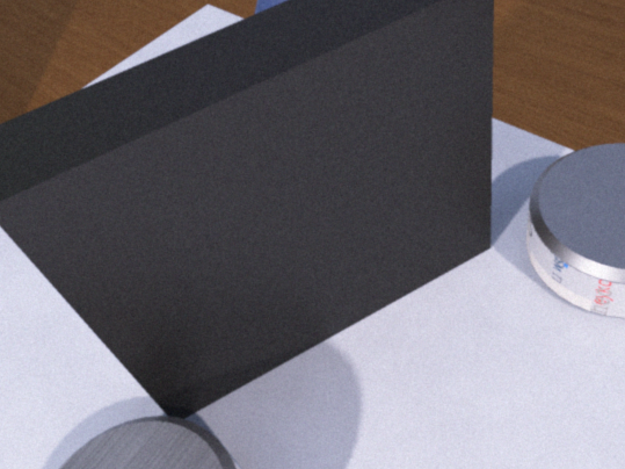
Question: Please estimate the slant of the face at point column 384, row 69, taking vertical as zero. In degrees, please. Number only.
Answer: 0

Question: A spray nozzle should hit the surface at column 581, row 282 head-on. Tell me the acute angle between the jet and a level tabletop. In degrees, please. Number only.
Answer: 0

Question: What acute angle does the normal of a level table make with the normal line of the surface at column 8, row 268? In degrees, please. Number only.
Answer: 0

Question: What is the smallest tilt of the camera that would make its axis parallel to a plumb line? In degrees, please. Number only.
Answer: 42

